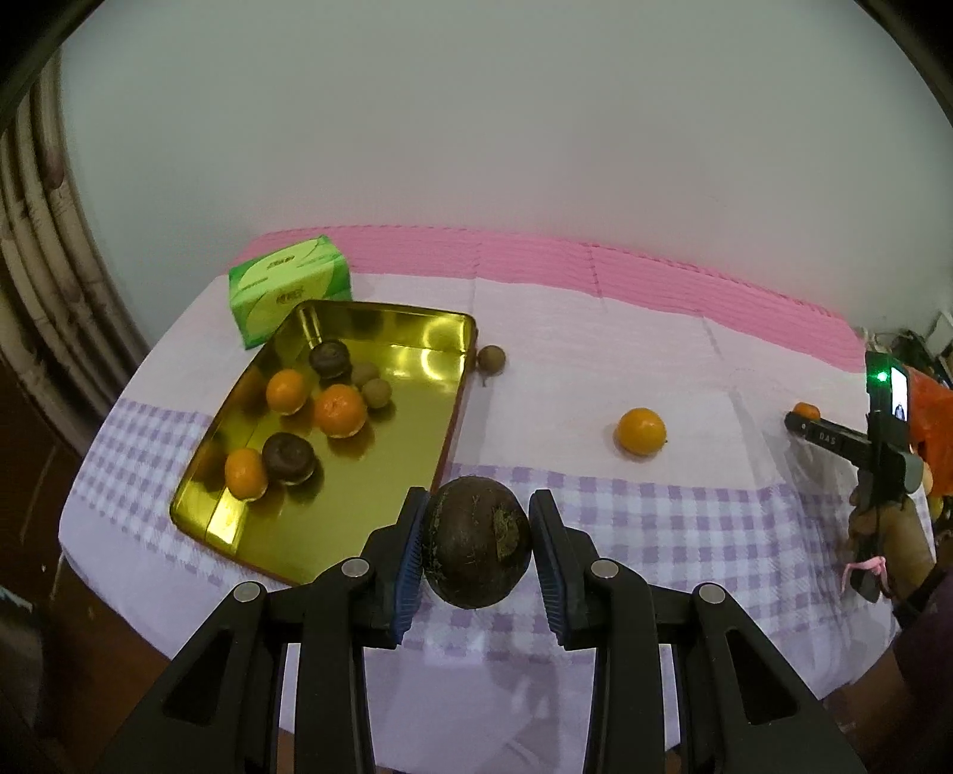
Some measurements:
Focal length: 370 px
Edge to edge, how wide is the orange at x=339, y=406? -> It measures about 41 millimetres.
Which lies at a shorter distance from the camera: the green tissue pack or the orange at x=339, y=406? -> The closer one is the orange.
In the actual world, the orange at x=339, y=406 is how far from the green tissue pack at x=266, y=286? -> The distance is about 175 millimetres.
